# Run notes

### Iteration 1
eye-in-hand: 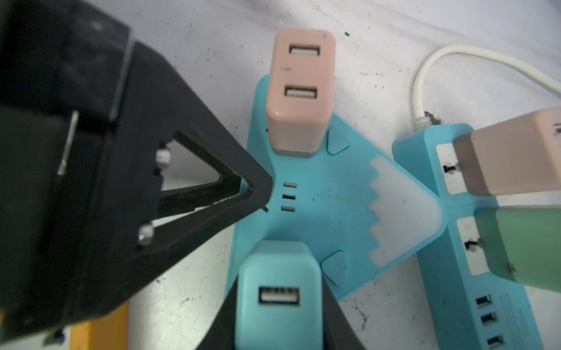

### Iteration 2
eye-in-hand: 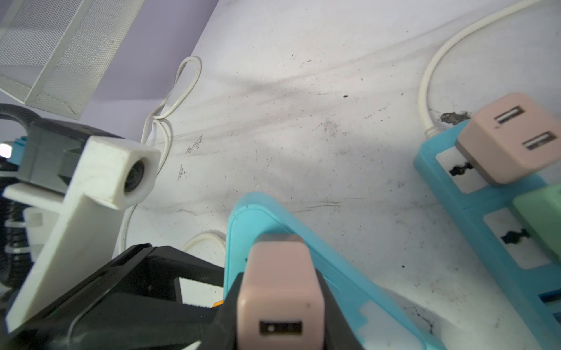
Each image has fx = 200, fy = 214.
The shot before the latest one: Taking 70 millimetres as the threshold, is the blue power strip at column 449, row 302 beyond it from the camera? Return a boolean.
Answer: true
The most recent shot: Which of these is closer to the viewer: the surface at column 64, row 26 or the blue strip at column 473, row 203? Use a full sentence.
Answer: Of the surface at column 64, row 26 and the blue strip at column 473, row 203, the shallower in depth is the blue strip at column 473, row 203.
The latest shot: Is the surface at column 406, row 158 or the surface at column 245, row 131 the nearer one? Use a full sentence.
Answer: For the surface at column 406, row 158 versus the surface at column 245, row 131, closer to the camera is the surface at column 406, row 158.
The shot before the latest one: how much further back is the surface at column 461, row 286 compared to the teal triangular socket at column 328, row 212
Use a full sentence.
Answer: The difference in camera distance, the surface at column 461, row 286 minus the teal triangular socket at column 328, row 212, is 20 millimetres.
